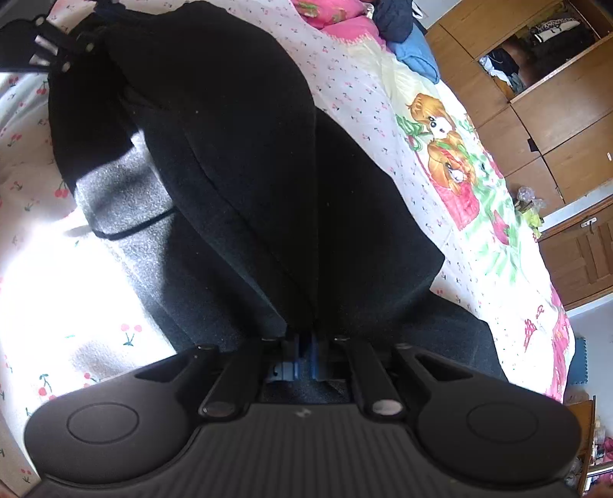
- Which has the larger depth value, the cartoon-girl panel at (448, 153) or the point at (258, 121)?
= cartoon-girl panel at (448, 153)
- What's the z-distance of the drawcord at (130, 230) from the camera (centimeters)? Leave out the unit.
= 14.6
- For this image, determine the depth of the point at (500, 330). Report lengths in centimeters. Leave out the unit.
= 41.4
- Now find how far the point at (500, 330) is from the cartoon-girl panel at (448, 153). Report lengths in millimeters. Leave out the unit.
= 376
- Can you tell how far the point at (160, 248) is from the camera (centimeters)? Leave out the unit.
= 15.1
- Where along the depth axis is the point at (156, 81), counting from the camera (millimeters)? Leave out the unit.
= 154
